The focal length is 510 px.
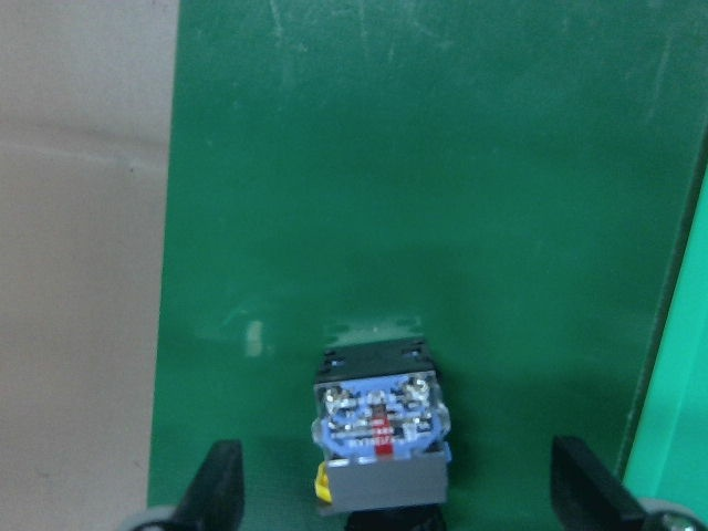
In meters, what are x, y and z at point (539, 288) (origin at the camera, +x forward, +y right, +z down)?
(0.152, 0.053, 0.008)

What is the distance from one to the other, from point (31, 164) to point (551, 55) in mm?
216

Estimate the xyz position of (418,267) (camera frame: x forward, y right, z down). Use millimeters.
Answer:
(153, 17, 2)

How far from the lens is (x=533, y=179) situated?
0.147 meters

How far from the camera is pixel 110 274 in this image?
0.233 metres

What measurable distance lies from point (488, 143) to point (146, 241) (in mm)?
158

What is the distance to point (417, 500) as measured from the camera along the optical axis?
142 millimetres

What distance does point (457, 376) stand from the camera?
15.9cm

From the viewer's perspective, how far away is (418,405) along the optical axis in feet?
0.466

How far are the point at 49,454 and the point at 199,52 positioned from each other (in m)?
0.216

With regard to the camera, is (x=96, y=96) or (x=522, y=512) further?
(x=96, y=96)

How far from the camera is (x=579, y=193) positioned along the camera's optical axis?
0.147 metres

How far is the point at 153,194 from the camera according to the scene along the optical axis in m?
0.225

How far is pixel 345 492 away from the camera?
0.470ft

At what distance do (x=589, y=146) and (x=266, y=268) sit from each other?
0.327 feet

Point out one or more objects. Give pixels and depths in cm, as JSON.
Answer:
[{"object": "belt", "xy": [443, 166], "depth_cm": 14.7}, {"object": "button", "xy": [378, 420], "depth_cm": 14.2}]

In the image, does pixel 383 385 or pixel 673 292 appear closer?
pixel 383 385

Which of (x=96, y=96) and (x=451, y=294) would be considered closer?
(x=451, y=294)
